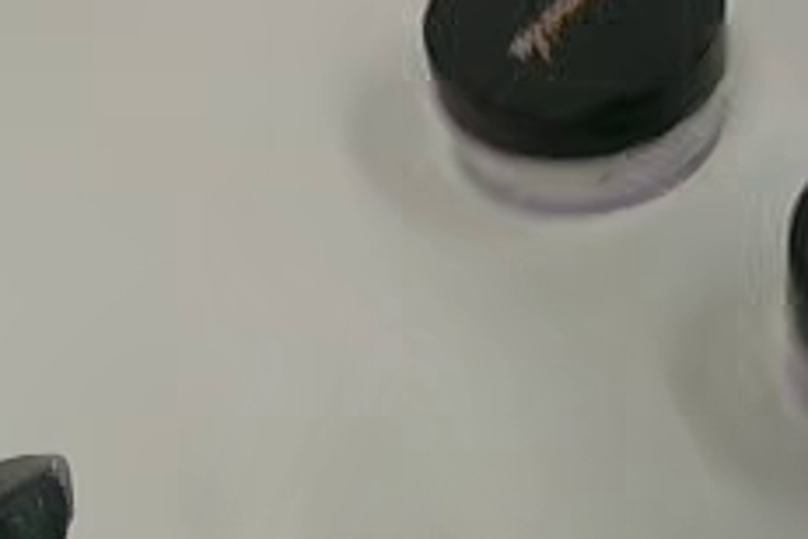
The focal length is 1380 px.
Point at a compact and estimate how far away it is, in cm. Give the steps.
Position in the image: (578, 29)
Opposite edges: (431, 61), (722, 61)
Size in pixels = 722 - 431 = 291 px
Actual size ≈ 4.9 cm
Depth = focal length * actual size / size in pixels = 1380 * 4.9 / 291 = 23.2 cm
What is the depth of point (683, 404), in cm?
21.3
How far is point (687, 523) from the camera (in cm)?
20.0
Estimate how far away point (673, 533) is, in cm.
20.0
